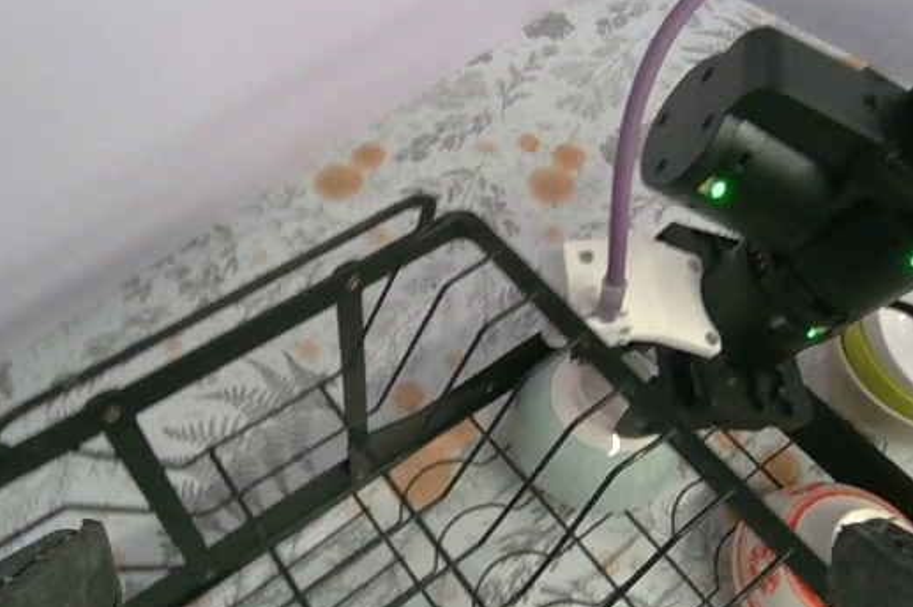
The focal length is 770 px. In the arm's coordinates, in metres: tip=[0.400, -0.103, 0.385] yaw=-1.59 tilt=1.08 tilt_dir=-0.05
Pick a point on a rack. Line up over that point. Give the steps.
Rack: at (364, 576)
Where the gripper would land: below the image
Error right in the image: about -0.039 m
Error up in the image: about 0.107 m
Image right, in the arm's axes = (cos(yaw), sin(yaw)) = (cos(-1.59), sin(-1.59)) = (-0.019, -1.000)
Image up, in the arm's axes = (-sin(yaw), cos(yaw)) = (1.000, -0.019)
Move = error right * image right + error up * image up = -0.039 * (-0.019, -1.000) + 0.107 * (1.000, -0.019) = (0.108, 0.037) m
Goal = tip + move = (0.400, -0.103) + (0.108, 0.037) = (0.508, -0.066) m
Distance to move = sqrt(0.108^2 + 0.037^2) = 0.114 m
Already lined up (within 0.02 m)? 0.114 >= 0.02, so no
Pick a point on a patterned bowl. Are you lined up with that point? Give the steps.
Patterned bowl: at (535, 443)
Where the gripper would land: below the image
Error right in the image: about 0.062 m
Error up in the image: about 0.173 m
Image right, in the arm's axes = (cos(yaw), sin(yaw)) = (cos(-1.59), sin(-1.59)) = (-0.019, -1.000)
Image up, in the arm's axes = (-sin(yaw), cos(yaw)) = (1.000, -0.019)
Move = error right * image right + error up * image up = 0.062 * (-0.019, -1.000) + 0.173 * (1.000, -0.019) = (0.172, -0.065) m
Goal = tip + move = (0.400, -0.103) + (0.172, -0.065) = (0.572, -0.168) m
Distance to move = sqrt(0.172^2 + (-0.065)^2) = 0.184 m
Lined up (within 0.02 m)? 0.184 >= 0.02, so no
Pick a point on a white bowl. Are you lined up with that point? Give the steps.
White bowl: at (816, 509)
Where the gripper would land: below the image
Error right in the image: about 0.215 m
Error up in the image: about 0.128 m
Image right, in the arm's axes = (cos(yaw), sin(yaw)) = (cos(-1.59), sin(-1.59)) = (-0.019, -1.000)
Image up, in the arm's axes = (-sin(yaw), cos(yaw)) = (1.000, -0.019)
Move = error right * image right + error up * image up = 0.215 * (-0.019, -1.000) + 0.128 * (1.000, -0.019) = (0.124, -0.217) m
Goal = tip + move = (0.400, -0.103) + (0.124, -0.217) = (0.524, -0.320) m
Distance to move = sqrt(0.124^2 + (-0.217)^2) = 0.250 m
Lined up (within 0.02 m)? 0.250 >= 0.02, so no
